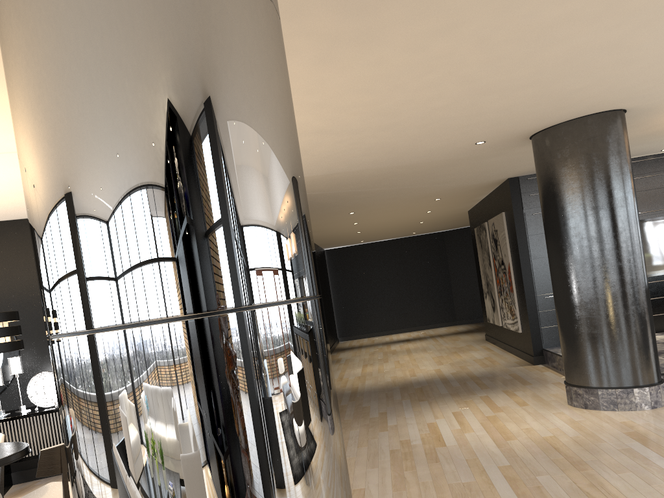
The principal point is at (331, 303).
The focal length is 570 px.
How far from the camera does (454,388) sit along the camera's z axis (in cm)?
753

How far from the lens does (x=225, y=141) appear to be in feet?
3.06

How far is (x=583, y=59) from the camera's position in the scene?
3712mm

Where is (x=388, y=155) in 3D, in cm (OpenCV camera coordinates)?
(55, -146, 566)

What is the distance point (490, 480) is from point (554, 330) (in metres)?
4.74

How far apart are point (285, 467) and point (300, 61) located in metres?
2.63

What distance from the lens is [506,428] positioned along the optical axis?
5.30 m

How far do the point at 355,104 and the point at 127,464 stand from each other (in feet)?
11.3

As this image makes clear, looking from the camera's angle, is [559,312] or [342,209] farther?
[342,209]

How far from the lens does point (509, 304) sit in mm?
9183

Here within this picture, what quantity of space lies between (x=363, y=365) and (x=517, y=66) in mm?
7864

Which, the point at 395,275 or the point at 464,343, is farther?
the point at 395,275

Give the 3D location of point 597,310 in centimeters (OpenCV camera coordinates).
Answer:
(248, 7, 534)

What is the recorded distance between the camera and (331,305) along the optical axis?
52.6 feet

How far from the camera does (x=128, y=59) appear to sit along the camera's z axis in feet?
2.87

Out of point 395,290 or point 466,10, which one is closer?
point 466,10

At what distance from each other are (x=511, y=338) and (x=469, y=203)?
2.68 meters

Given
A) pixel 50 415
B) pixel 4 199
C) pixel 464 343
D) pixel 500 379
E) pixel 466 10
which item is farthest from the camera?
pixel 464 343

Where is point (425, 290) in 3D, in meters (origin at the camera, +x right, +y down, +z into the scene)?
(2.69, -0.38, 16.53)

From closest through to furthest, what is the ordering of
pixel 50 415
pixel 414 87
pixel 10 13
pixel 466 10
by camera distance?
pixel 10 13 < pixel 466 10 < pixel 414 87 < pixel 50 415

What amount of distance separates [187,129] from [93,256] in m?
0.25

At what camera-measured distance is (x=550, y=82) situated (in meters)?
4.07

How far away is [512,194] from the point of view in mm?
8245
